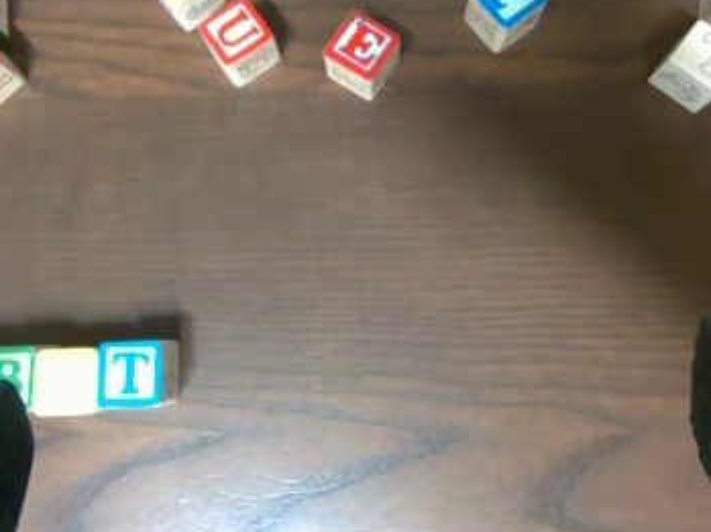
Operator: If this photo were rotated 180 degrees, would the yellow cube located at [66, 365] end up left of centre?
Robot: no
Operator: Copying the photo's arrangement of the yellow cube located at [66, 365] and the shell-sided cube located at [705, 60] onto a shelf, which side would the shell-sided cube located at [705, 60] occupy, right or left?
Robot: right
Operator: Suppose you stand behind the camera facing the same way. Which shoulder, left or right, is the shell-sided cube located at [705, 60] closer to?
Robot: right
